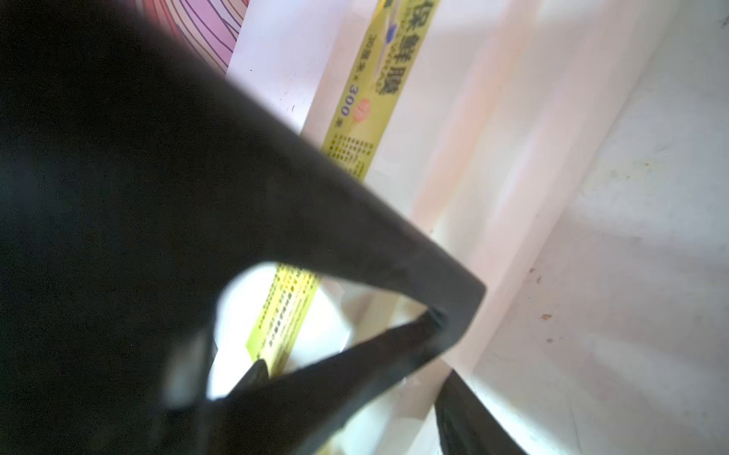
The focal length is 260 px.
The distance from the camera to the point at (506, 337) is 12.9 cm.
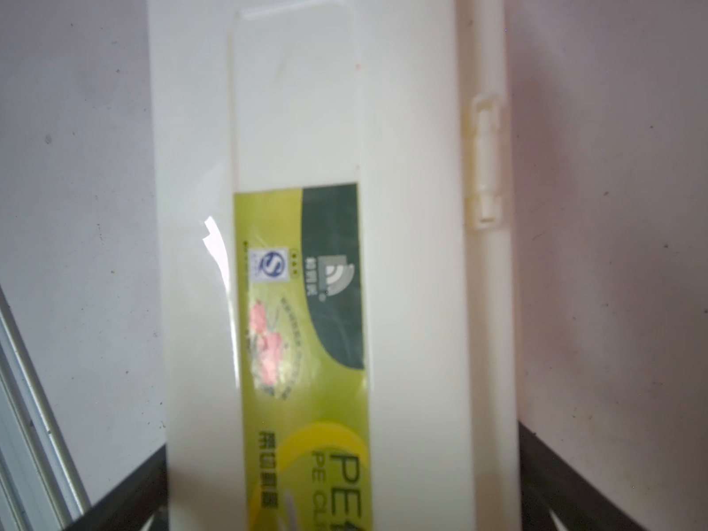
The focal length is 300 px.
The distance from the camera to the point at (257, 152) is 6.7 cm.
